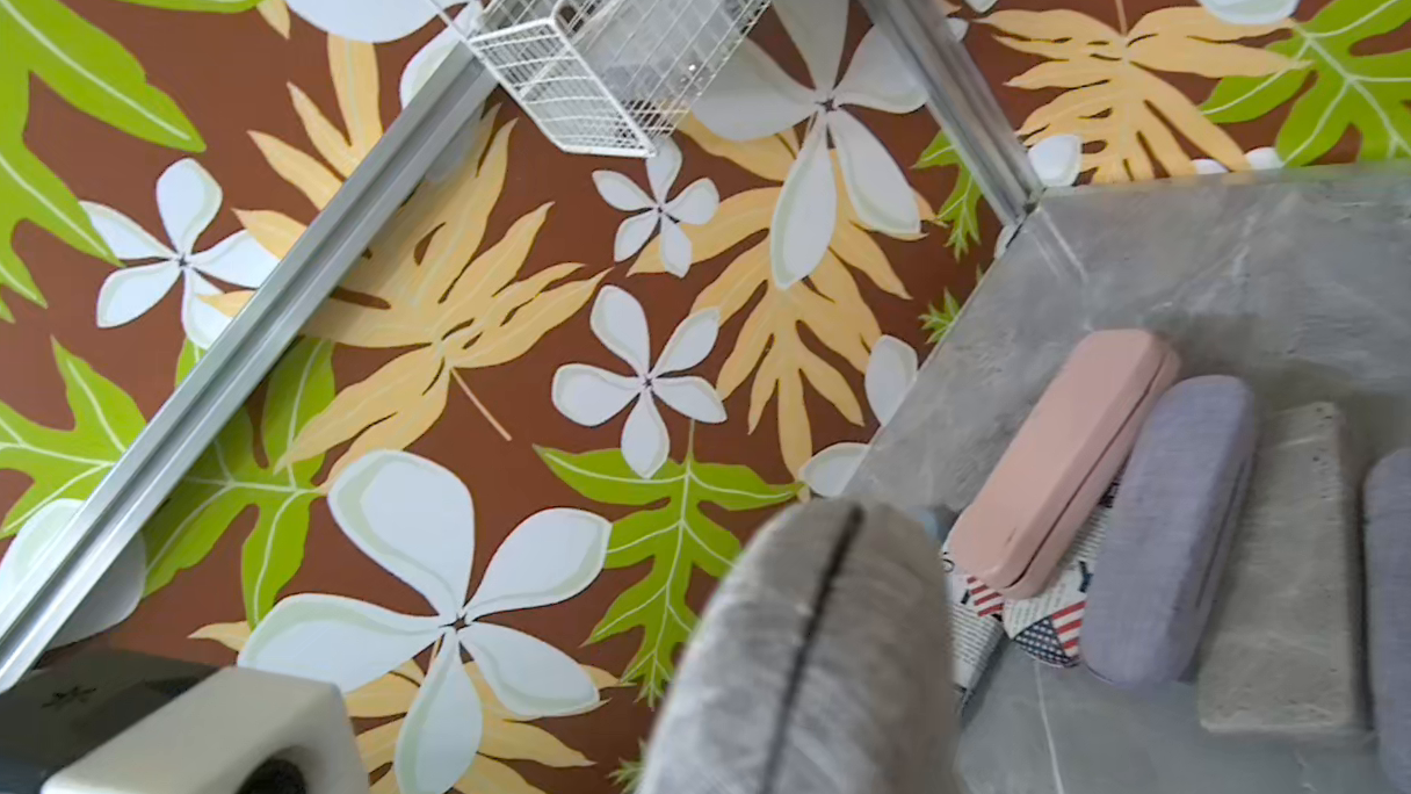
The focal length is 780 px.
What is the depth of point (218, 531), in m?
0.515
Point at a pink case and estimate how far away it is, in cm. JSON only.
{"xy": [1049, 481], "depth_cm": 43.7}
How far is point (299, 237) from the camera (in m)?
0.477
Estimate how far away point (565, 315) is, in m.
0.598
